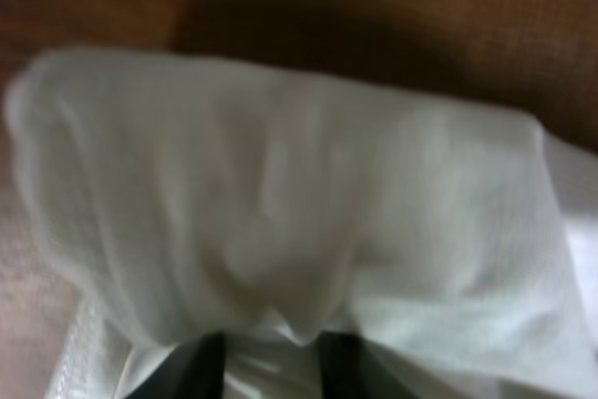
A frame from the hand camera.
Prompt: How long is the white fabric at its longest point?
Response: 5.5 inches

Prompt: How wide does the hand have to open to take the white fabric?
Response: 2.5 inches

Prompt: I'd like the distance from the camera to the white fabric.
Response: 3.3 inches

